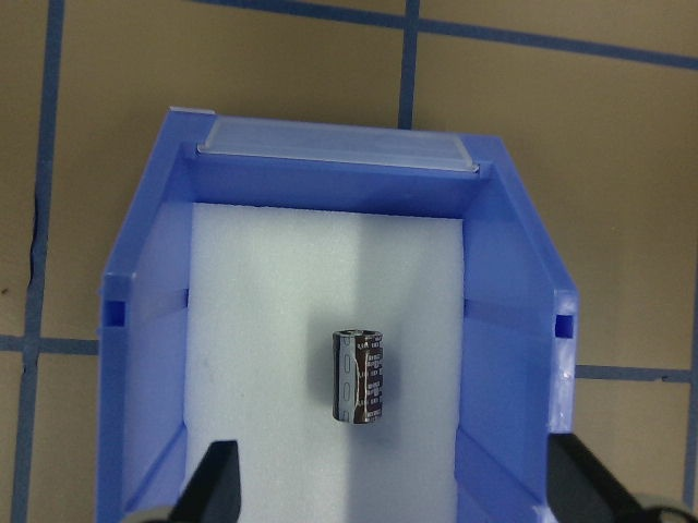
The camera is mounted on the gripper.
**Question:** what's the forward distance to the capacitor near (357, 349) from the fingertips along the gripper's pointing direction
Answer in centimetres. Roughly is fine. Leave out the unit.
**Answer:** 14

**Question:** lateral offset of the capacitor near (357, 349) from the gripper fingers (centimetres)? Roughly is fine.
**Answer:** left by 1

